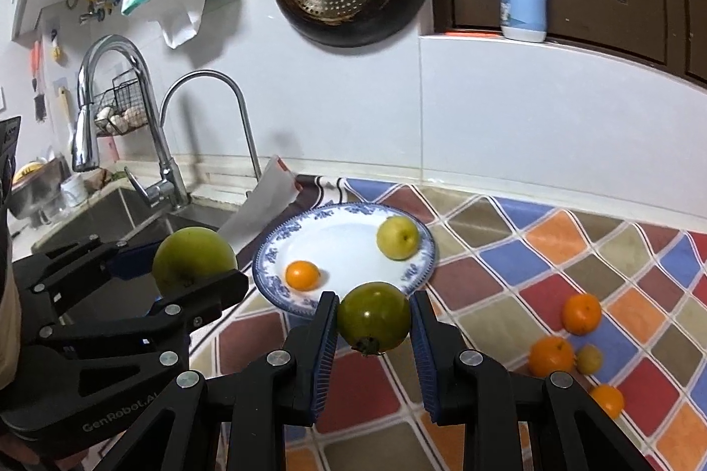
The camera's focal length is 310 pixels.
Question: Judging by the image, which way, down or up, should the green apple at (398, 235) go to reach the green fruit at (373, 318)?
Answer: Down

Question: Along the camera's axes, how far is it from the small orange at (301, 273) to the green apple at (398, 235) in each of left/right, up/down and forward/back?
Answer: 10.4 cm right; 4.0 cm up; 2.5 cm forward

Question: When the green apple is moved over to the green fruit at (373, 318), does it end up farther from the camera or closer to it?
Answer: Closer

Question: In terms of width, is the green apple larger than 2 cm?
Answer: Yes

